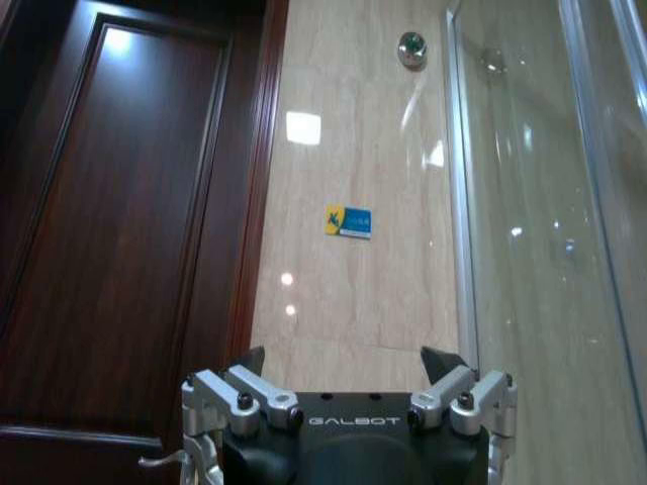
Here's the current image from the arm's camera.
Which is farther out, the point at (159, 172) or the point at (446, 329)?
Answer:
The point at (159, 172) sits farther back.
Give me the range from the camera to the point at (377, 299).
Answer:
It's about 79.2 centimeters away.
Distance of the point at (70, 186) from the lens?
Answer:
90.1 centimeters or so.
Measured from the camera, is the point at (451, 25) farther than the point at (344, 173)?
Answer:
yes
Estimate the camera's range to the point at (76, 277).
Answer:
The depth is 83.9 centimeters.
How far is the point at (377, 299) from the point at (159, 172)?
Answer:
It's about 67.3 centimeters.
